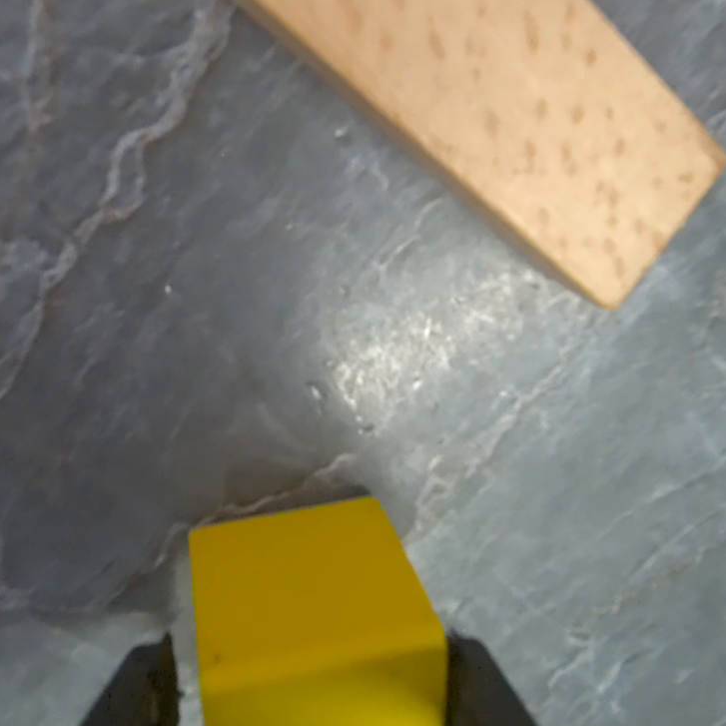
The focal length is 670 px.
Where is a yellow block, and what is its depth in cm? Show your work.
Pixel: (321, 637)
Edges: (202, 697), (446, 667)
Size in the image = √((446 − 202)² + (697 − 667)²) = 246 px
Real size ≈ 2.9 cm
Depth = focal length × real size / size in the image = 670 × 2.9 / 246 = 7.9 cm
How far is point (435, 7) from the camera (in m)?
0.076
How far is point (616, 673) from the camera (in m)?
0.134
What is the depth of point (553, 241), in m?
0.088
